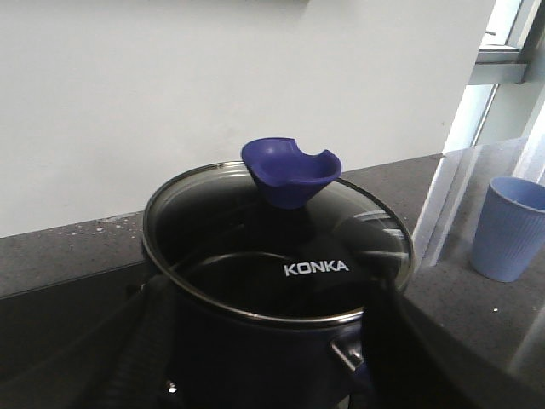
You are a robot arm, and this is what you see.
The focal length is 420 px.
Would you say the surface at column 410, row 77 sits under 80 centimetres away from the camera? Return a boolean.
True
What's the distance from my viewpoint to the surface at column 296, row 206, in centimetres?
25.4 centimetres
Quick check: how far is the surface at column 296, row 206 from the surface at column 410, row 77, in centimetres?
50.5 centimetres
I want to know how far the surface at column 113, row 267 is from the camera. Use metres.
0.423 metres
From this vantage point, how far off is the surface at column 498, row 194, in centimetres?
45.3 centimetres
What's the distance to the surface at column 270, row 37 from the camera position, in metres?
0.505 metres
